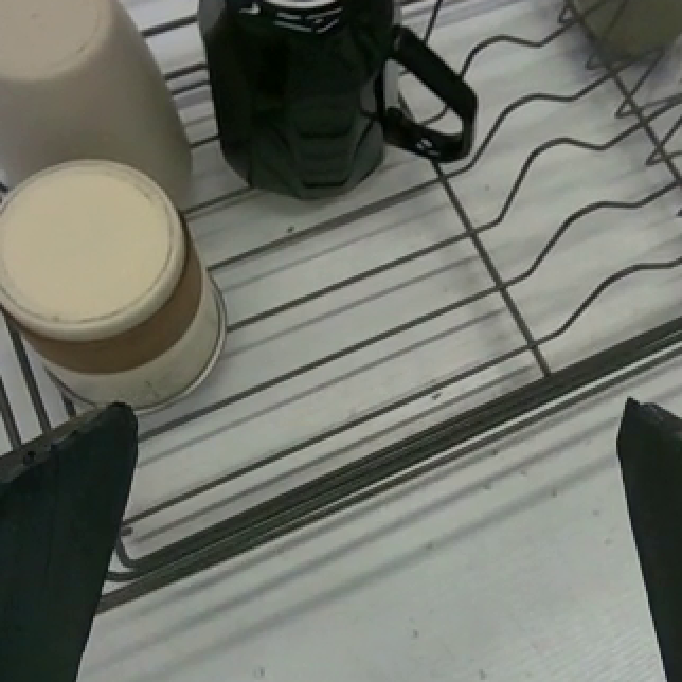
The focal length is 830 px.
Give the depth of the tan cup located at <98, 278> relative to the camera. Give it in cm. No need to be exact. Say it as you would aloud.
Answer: twenty-seven centimetres
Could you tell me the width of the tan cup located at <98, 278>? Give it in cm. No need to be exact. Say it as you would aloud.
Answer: six centimetres
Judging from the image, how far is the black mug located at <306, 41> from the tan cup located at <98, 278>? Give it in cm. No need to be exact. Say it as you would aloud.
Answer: eleven centimetres
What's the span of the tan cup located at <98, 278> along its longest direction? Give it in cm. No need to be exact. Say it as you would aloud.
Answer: ten centimetres
